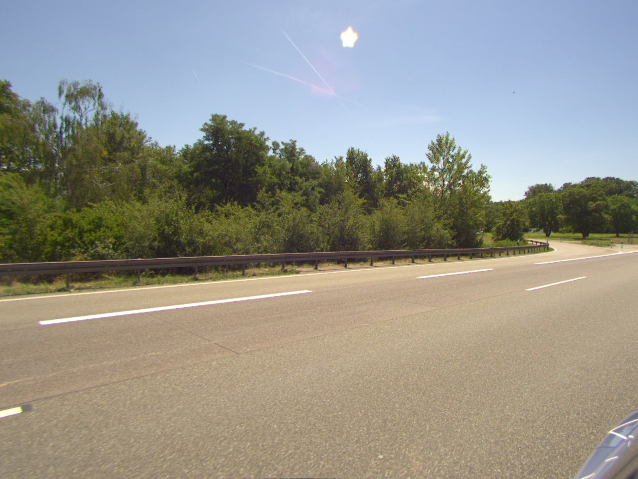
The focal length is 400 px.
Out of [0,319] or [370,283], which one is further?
[370,283]

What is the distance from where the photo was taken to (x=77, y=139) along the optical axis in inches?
956

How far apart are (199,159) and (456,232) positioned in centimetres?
2328

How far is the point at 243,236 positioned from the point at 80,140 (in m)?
14.9

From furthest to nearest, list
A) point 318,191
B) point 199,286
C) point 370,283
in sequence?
point 318,191
point 370,283
point 199,286

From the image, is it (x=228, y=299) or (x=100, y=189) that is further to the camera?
(x=100, y=189)

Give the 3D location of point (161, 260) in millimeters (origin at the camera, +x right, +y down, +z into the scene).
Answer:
(-5099, 648, 12626)

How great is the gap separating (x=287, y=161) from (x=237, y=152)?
15.3 feet

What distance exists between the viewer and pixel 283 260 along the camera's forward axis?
722 inches

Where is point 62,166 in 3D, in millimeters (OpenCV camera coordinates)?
(-16964, -4625, 25458)

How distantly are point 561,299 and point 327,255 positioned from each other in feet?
32.9

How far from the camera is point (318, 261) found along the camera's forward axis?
64.7 ft

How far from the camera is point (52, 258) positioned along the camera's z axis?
1274 centimetres

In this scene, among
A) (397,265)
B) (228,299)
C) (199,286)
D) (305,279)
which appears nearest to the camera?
(228,299)

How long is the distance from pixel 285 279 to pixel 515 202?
187 ft

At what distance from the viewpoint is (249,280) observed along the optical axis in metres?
13.2

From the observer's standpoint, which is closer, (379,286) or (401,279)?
(379,286)

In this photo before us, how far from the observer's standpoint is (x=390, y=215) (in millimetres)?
25505

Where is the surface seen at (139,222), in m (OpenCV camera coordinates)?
(-6.40, -0.57, 13.89)

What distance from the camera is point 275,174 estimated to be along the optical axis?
3671cm

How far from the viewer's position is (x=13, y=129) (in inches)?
936

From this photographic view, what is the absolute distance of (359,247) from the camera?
23.0 m

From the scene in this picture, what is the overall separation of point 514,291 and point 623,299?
89.1 inches
